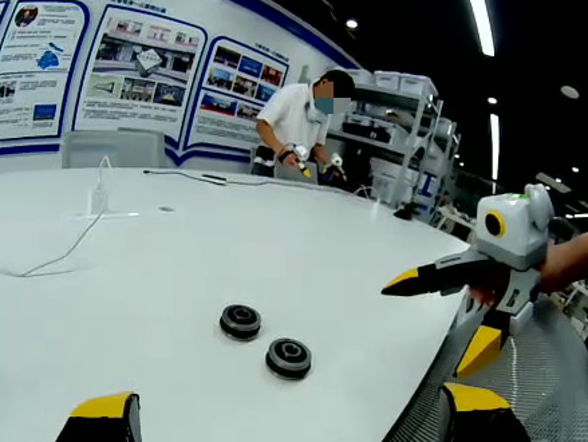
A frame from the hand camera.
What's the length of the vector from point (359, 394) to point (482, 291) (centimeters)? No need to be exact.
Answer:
It comes to 17 cm.
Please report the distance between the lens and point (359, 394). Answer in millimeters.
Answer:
Its depth is about 231 mm.
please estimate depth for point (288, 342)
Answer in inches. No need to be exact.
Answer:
That's 10 in.
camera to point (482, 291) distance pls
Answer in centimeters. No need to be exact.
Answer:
I'd say 25 cm.
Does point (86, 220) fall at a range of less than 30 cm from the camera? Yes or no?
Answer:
No
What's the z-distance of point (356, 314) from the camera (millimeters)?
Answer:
382 mm.
